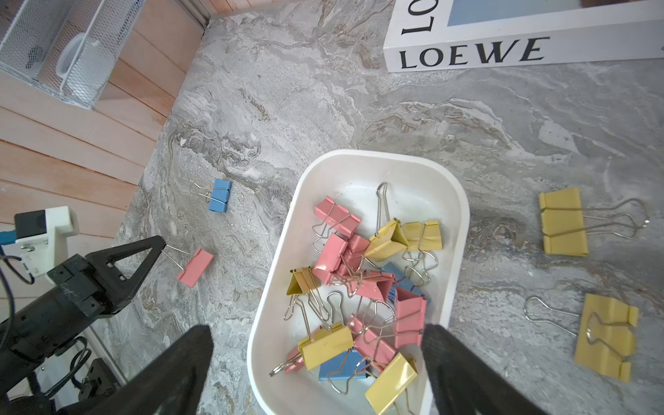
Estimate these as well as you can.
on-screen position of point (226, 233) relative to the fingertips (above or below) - Above
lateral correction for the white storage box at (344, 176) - Right
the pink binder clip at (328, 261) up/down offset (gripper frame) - 0.083 meters down
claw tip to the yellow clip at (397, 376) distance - 0.159 meters
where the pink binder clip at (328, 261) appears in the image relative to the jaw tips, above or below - Above
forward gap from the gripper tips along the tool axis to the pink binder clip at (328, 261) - 0.146 meters
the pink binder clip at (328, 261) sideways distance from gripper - 0.009 meters to the right
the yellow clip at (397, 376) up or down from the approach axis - Down
